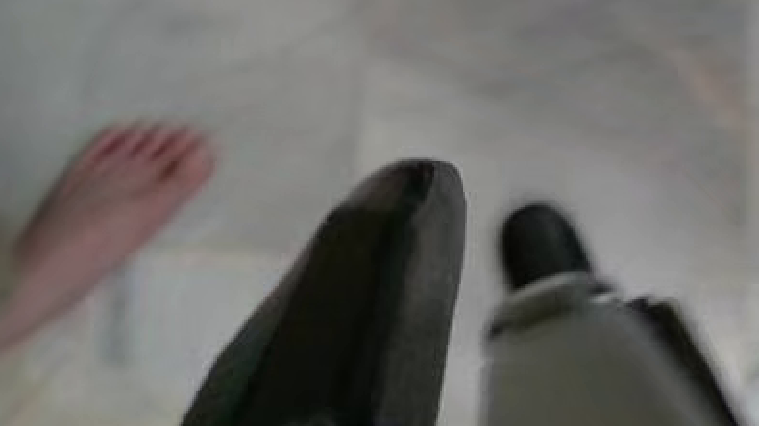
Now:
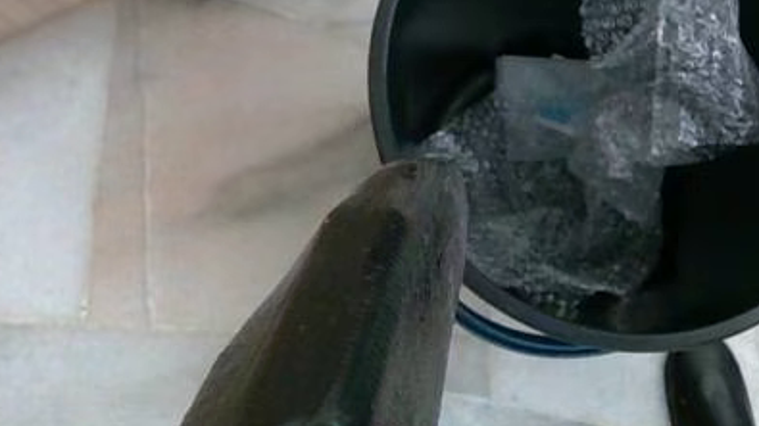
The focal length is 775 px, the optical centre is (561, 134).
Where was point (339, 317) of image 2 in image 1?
on the gripper
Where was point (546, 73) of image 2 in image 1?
out of view
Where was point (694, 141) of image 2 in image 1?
out of view
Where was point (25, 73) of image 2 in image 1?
out of view
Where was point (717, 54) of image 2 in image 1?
out of view
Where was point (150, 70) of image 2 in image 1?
out of view
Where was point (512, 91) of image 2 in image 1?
out of view
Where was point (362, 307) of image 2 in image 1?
on the gripper
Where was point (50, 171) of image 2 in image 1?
out of view
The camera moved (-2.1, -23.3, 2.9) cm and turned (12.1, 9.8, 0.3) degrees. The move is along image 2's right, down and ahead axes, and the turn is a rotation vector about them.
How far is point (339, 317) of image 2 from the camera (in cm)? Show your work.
In image 1: it moves with the camera, so can't triangulate
Depth ≈ 6.3 cm
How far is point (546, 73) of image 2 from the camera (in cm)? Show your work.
In image 1: out of view, so can't triangulate
Depth ≈ 65.7 cm
